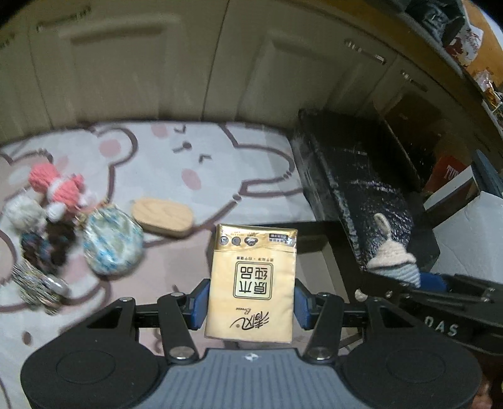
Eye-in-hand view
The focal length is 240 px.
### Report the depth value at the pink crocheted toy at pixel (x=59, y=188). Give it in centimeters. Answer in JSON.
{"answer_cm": 24.4}

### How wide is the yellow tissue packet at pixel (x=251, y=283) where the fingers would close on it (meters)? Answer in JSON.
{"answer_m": 0.046}

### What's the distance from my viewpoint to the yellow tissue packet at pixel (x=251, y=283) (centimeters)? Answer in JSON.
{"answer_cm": 12.7}

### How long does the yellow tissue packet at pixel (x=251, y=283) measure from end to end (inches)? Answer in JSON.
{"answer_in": 2.6}

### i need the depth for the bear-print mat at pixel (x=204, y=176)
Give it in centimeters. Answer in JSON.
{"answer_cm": 36.7}

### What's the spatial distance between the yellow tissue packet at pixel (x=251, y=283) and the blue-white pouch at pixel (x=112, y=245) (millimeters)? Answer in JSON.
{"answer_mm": 221}

